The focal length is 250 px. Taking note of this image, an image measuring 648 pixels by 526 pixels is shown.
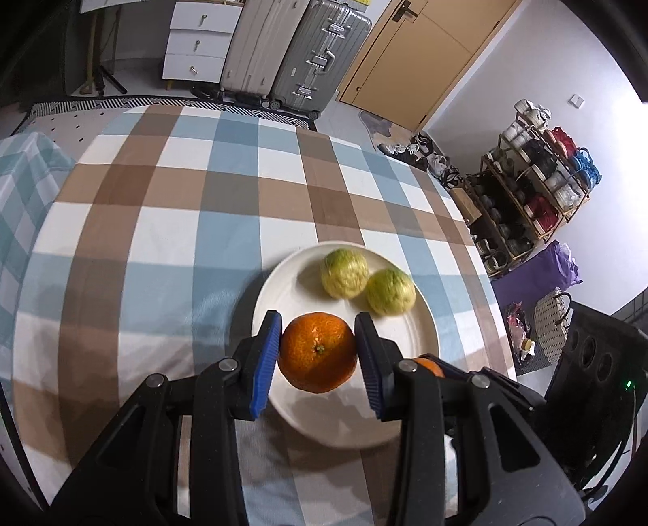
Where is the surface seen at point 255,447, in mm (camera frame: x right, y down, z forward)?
(-48, 151, 146)

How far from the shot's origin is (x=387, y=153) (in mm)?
1470

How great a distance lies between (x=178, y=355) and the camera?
16.1 cm

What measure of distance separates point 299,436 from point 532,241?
1.69 metres

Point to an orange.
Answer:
(318, 352)

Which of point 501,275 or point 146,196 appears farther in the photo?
point 501,275

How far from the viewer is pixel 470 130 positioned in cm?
166.8

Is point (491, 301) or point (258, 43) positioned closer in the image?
point (491, 301)

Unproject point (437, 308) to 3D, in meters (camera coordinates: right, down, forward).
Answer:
(0.164, 0.074, 0.307)

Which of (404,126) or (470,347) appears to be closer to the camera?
(470,347)

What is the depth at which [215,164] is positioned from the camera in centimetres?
27.7

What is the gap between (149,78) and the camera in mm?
1016

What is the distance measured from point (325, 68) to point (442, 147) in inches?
56.63

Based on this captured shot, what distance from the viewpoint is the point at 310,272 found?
24.2 cm

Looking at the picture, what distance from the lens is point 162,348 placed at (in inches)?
6.22

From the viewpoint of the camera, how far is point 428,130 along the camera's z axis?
210.4 centimetres

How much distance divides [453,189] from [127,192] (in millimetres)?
1569

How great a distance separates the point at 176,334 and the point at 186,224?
0.11 m
